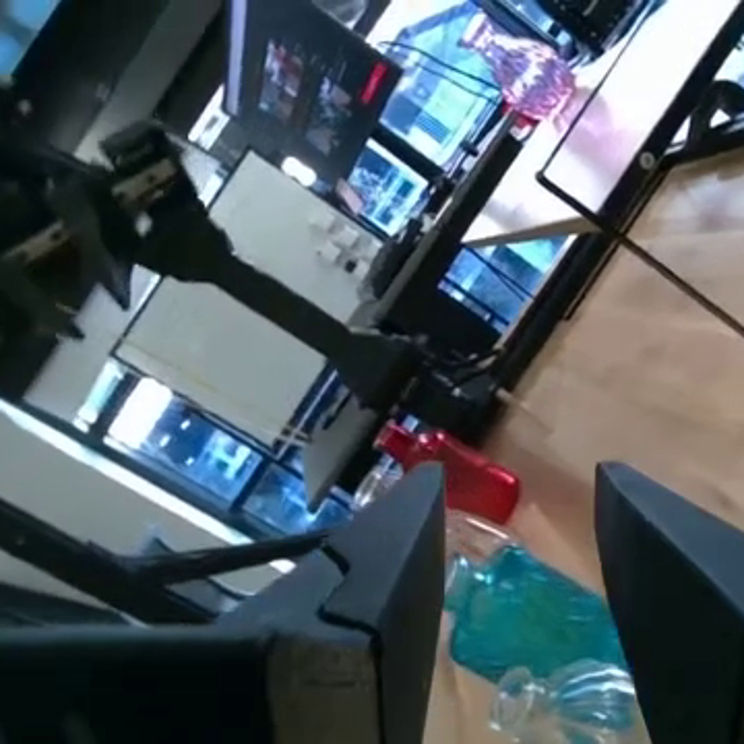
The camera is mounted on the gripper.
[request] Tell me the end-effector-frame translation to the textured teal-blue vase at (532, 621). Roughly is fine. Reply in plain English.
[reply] Move the gripper 2 cm to the right, 17 cm down and 16 cm forward.
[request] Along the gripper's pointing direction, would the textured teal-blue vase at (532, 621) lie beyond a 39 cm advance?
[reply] no
